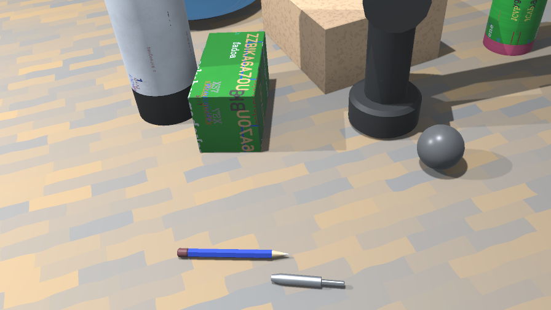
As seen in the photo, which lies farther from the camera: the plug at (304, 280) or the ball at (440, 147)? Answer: The ball
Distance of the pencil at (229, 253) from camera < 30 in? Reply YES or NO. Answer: YES
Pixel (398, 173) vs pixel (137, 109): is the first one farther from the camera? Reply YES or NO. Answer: NO
